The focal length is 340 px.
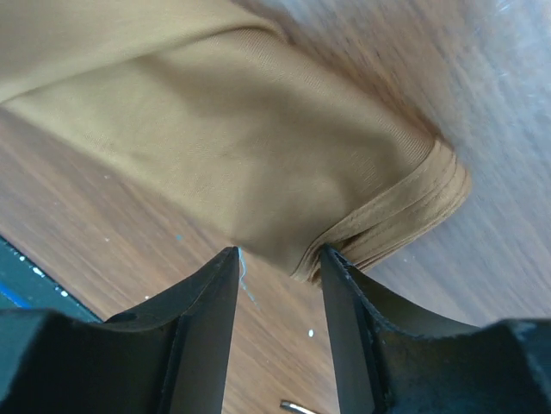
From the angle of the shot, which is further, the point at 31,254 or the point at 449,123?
the point at 31,254

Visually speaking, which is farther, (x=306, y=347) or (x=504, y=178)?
(x=306, y=347)

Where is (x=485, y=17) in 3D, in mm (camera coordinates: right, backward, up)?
(55, -90, 53)

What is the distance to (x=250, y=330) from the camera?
0.21 m

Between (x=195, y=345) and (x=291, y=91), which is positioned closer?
(x=195, y=345)

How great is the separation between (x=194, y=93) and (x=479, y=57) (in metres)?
0.09

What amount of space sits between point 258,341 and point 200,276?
0.411 feet

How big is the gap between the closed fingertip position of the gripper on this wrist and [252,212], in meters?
0.02

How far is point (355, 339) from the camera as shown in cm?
8.1

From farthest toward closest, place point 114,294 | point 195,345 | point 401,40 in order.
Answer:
point 114,294 → point 401,40 → point 195,345

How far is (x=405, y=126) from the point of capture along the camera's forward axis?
0.11m

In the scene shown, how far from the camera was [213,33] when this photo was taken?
11.1 centimetres

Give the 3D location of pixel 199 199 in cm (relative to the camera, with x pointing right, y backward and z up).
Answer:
(-3.7, -15.3, 0.6)

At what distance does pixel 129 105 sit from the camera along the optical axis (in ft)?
0.45

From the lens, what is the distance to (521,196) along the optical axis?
0.376ft

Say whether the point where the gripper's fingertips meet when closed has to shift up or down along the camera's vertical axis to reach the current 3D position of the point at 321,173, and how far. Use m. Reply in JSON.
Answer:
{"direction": "up", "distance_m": 0.033}

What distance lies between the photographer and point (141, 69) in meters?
0.13

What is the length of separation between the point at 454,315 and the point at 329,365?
86 millimetres

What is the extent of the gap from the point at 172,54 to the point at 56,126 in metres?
0.07

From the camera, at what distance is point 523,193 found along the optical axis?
0.11 m

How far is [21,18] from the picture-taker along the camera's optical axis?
0.412 feet

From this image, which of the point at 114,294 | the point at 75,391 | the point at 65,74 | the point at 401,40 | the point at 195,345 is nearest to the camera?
the point at 75,391

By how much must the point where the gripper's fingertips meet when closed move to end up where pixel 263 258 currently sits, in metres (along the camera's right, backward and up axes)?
(-0.008, -0.013, -0.004)

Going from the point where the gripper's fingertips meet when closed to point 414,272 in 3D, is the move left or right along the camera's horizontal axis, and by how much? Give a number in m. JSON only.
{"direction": "right", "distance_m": 0.059}

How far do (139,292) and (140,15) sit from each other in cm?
16.9

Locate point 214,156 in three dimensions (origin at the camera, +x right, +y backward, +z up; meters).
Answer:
(-0.028, -0.139, 0.023)

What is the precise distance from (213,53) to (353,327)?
9.7 centimetres
